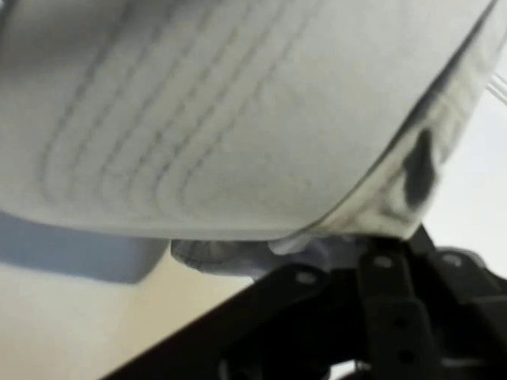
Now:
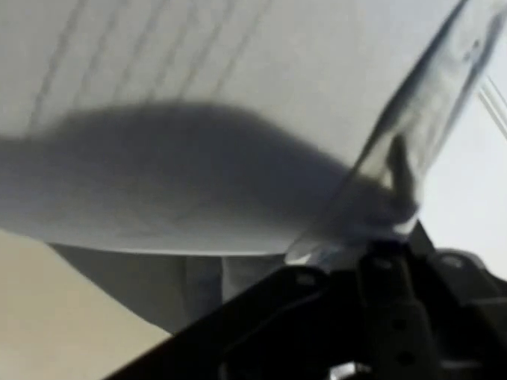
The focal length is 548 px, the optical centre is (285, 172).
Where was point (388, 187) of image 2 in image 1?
moved
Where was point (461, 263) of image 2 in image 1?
on the gripper
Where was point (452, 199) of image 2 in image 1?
hidden
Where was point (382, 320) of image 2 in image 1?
on the gripper
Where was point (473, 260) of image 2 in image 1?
on the gripper
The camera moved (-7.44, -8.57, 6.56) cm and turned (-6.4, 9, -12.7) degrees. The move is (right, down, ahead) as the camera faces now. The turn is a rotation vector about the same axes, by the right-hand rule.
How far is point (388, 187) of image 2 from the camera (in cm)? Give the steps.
In image 1: it moved, so can't triangulate
Depth by eye ≈ 12.5 cm
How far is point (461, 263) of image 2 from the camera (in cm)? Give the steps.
In image 1: it moves with the camera, so can't triangulate
Depth by eye ≈ 12.8 cm
